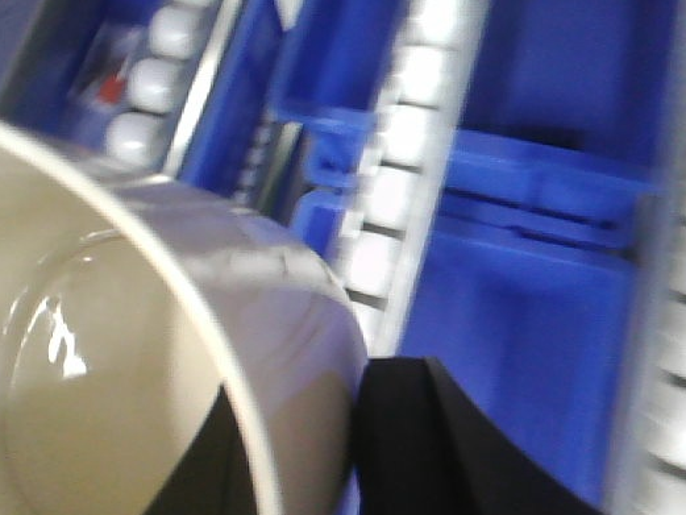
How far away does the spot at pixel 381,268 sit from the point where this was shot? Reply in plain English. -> The spot at pixel 381,268 sits about 32.7 cm away.
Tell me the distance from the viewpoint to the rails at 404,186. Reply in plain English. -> I'd estimate 34.0 cm.
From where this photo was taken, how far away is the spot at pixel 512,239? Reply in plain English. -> It's about 70.9 cm away.
